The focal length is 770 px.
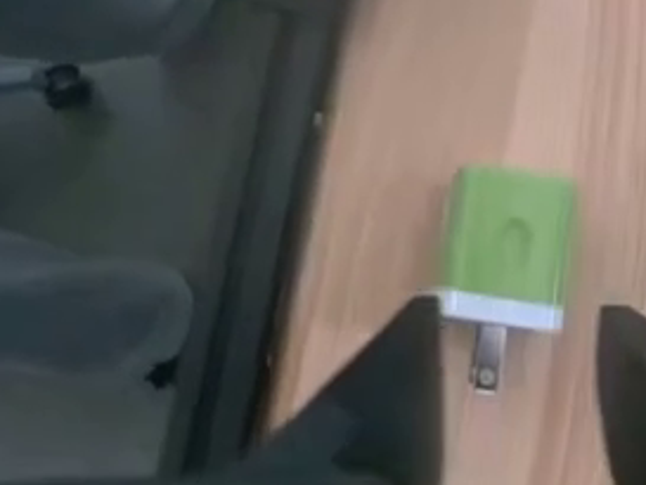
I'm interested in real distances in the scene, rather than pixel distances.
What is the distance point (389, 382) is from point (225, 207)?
6.01 inches

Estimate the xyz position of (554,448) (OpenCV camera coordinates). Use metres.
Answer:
(0.066, 0.058, 0.208)

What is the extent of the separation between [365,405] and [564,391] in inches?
6.09

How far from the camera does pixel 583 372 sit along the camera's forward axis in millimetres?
209

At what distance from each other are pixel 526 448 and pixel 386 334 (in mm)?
139

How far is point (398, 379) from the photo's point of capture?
7.7 centimetres

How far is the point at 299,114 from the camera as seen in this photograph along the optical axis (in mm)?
224

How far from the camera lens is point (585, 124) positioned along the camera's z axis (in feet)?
0.71

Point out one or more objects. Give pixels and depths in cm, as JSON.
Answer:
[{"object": "green block", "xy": [507, 249], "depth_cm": 18.4}]

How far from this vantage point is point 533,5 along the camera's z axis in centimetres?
22.1

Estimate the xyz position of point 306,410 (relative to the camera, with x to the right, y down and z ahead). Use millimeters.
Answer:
(-1, 15, 72)

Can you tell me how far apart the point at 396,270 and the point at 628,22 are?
0.337ft

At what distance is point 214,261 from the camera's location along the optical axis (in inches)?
8.76

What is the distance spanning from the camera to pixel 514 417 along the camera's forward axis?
211 millimetres

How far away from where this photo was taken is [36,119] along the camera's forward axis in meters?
0.87
